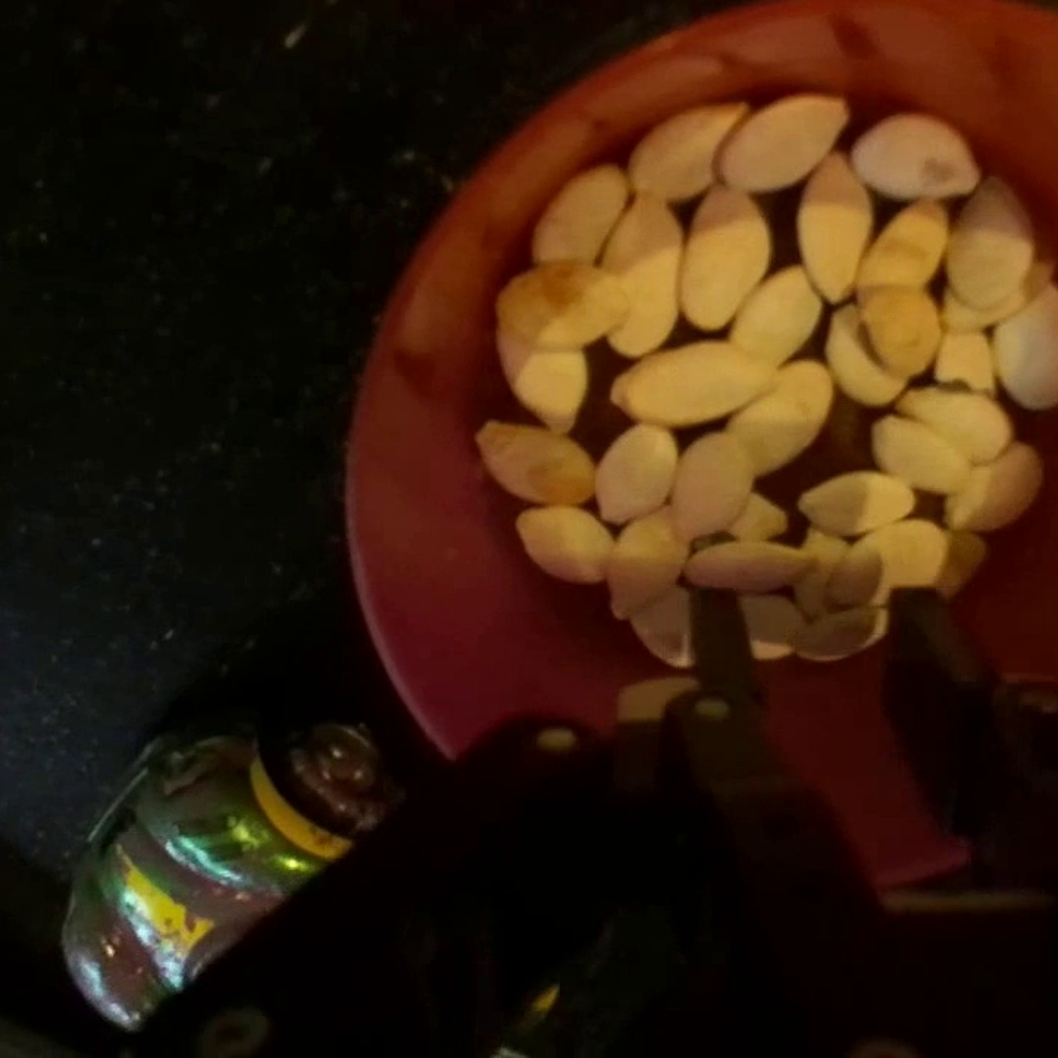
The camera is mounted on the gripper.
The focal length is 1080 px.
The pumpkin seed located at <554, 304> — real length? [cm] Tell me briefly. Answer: Roughly 1.8 centimeters.
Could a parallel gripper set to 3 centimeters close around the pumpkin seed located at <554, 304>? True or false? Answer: true
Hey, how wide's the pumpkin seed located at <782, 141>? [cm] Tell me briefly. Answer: It measures about 1.1 centimeters.
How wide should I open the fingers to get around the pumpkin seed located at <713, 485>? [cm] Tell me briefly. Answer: Just about 1.2 centimeters.
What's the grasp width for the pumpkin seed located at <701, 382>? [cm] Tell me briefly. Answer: 1.1 centimeters
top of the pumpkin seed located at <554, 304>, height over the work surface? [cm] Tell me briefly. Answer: Its top is 1.5 centimeters up.
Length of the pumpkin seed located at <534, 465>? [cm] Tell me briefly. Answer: Maybe 1.7 centimeters.
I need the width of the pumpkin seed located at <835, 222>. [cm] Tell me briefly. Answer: Approximately 1.1 centimeters.
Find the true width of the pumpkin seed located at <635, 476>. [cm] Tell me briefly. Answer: I'd put it at 1.2 centimeters.
